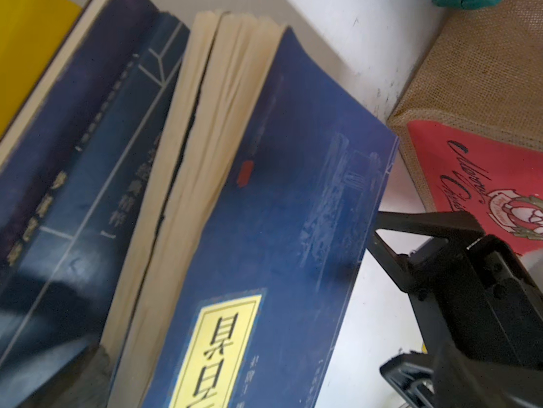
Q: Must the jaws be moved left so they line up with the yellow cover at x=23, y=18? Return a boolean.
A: true
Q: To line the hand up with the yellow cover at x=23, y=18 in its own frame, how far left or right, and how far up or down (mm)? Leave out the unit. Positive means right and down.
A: [-70, -84]
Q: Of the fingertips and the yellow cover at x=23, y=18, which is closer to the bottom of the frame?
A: the fingertips
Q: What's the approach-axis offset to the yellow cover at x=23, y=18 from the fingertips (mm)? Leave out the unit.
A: 38
